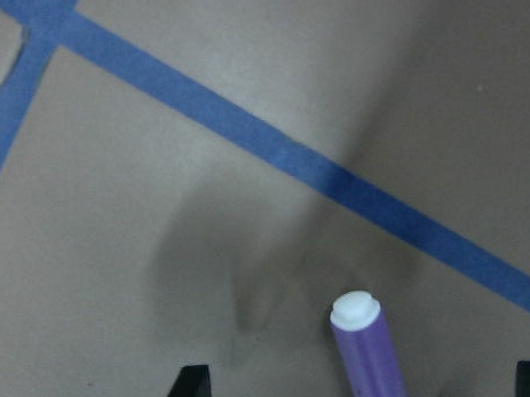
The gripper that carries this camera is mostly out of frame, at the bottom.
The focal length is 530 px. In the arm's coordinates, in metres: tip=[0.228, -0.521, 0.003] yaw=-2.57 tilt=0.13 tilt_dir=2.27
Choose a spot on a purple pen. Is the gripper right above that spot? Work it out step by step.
Purple pen: at (357, 317)
Where the gripper would land: (360, 376)
Gap right in the picture ≈ 0.000 m
Gap up in the picture ≈ 0.020 m
Picture right, in the arm's axes = (cos(yaw), sin(yaw)) = (cos(-2.57), sin(-2.57)) = (-0.841, -0.541)
Picture up, in the arm's axes = (-sin(yaw), cos(yaw)) = (0.541, -0.841)
Move = gap right × picture right + gap up × picture up = 0.000 × (-0.841, -0.541) + 0.020 × (0.541, -0.841) = (0.011, -0.017) m
Goal = tip + move = (0.228, -0.521) + (0.011, -0.017) = (0.239, -0.538) m
Length of the move = √(0.011² + (-0.017)²) = 0.02025 m
Lined up (within 0.02 m)? 0.02025 ≥ 0.02, so no
